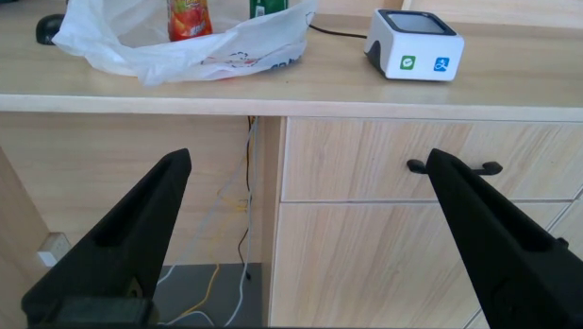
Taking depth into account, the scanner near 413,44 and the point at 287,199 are 25.7 cm apart.
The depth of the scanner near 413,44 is 38.1 cm.
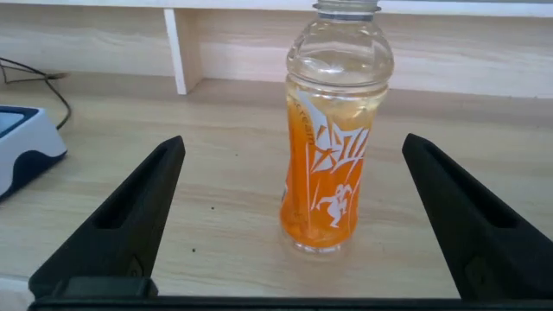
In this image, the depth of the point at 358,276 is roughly 23.4 cm.
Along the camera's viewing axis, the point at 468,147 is 39.5 cm out.
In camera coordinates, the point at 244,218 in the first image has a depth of 107.6 cm.
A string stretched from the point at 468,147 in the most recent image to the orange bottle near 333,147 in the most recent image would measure 31.8 cm.
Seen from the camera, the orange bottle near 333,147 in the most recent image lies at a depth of 17.7 cm.
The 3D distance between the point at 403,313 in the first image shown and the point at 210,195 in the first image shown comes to 65.6 cm.
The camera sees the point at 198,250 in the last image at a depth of 25.3 cm.
